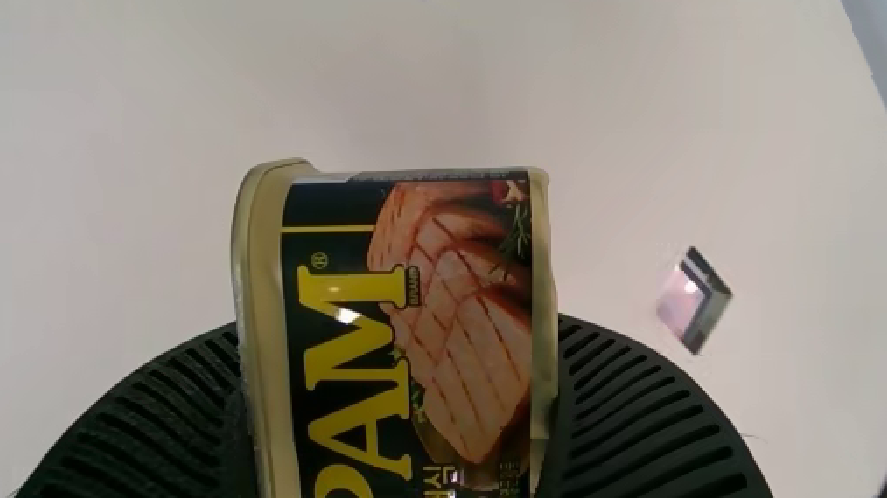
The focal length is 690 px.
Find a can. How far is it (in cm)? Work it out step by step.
Pixel: (396, 299)
Endpoints: (250, 419), (552, 399)
Size in pixels = √((552 − 250)² + (419 − 399)²) = 303 px
Actual size ≈ 4.7 cm
Distance = focal length × actual size / size in pixels = 690 × 4.7 / 303 = 10.7 cm
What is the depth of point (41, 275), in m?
0.248
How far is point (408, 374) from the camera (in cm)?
10.5
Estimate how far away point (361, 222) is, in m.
0.103
